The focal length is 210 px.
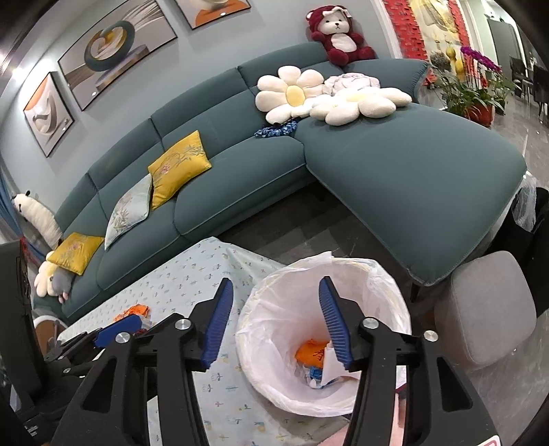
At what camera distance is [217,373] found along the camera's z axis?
29.3cm

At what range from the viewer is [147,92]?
43.84 inches

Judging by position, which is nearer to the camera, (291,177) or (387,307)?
(387,307)

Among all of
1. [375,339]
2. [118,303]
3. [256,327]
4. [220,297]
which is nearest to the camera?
[375,339]

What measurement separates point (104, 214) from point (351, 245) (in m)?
1.732

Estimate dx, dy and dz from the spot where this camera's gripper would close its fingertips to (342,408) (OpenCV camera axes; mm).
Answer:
(76, 170, 44)

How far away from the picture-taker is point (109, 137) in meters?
1.173

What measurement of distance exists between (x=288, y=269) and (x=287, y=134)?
0.864 metres

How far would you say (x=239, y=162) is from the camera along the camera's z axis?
0.966 metres

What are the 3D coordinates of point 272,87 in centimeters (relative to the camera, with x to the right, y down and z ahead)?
(-2.3, -92.1, 114.8)

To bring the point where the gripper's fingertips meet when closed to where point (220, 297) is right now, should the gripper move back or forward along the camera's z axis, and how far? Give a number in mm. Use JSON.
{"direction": "back", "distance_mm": 31}

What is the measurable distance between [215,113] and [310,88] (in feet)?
2.138

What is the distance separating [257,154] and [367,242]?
636mm

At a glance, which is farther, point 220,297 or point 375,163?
point 375,163

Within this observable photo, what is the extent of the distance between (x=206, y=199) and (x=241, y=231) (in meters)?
0.383

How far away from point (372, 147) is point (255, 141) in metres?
0.672

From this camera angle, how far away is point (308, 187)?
129.3 centimetres

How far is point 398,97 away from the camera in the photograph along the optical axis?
0.681m

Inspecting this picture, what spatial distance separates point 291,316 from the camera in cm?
40.6

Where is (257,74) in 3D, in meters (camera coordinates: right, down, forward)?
(-0.127, -1.082, 1.186)

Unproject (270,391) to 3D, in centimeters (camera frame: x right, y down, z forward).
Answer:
(-0.6, 20.9, 22.0)

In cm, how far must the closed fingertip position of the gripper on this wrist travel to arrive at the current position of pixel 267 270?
46.9

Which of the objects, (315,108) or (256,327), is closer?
(256,327)

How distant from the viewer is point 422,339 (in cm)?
6.2

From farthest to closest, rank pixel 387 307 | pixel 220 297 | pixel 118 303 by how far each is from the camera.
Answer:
pixel 118 303
pixel 387 307
pixel 220 297

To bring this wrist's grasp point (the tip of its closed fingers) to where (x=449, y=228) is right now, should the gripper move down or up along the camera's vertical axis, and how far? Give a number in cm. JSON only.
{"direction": "up", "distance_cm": 4.2}

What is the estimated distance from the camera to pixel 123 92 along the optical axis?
1.041m
